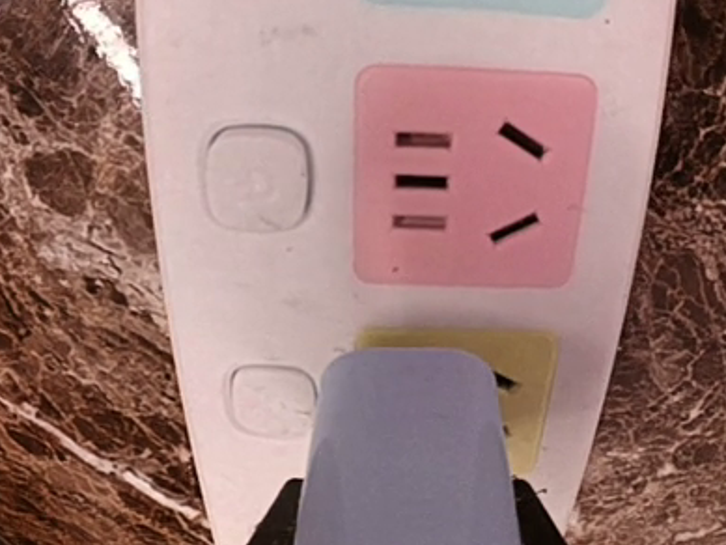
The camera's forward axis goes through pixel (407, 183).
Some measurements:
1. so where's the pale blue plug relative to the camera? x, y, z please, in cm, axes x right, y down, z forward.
(0.1, 3.5, 6.9)
